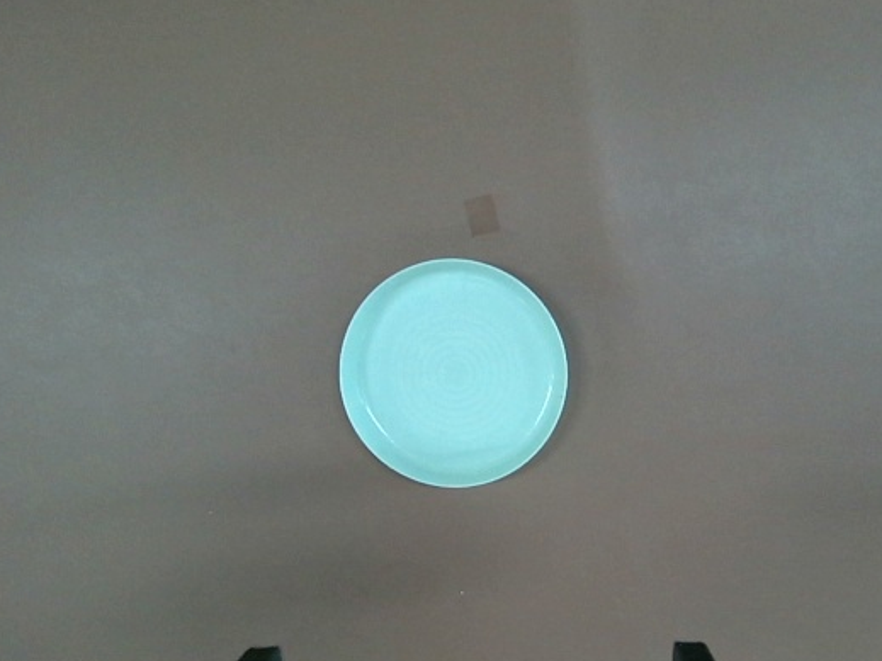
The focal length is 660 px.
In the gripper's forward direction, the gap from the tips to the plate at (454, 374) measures 15 inches.
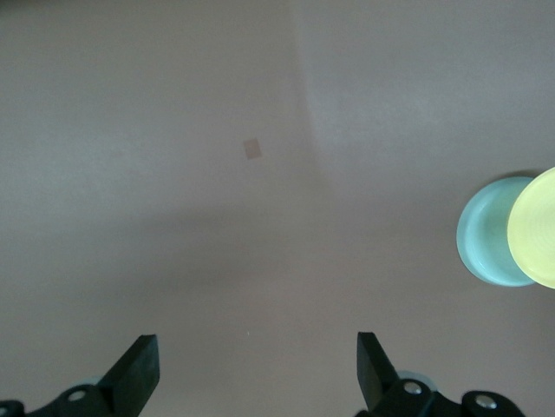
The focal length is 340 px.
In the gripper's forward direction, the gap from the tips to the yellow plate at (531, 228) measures 10 inches.
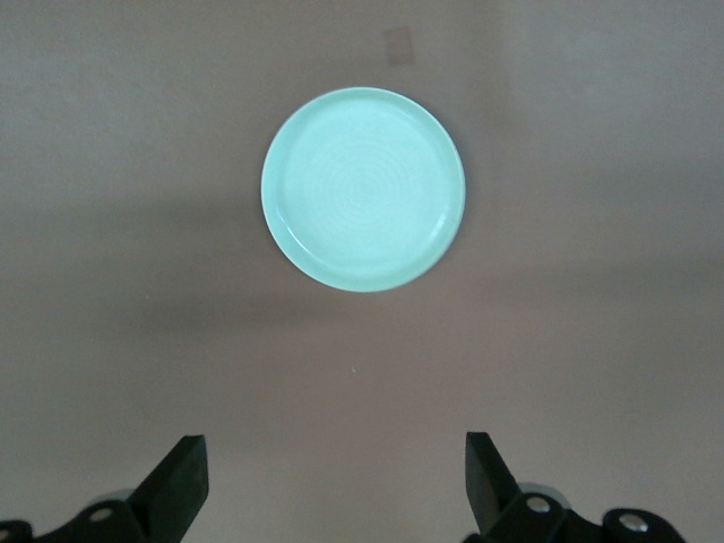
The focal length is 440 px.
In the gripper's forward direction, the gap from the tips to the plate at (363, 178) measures 10 inches.
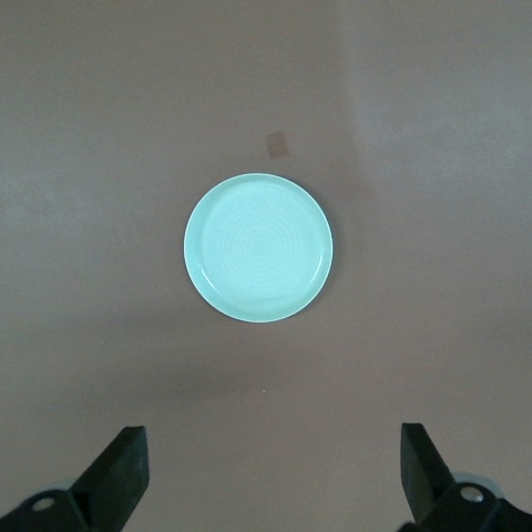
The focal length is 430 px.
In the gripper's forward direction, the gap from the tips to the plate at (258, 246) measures 15 inches.
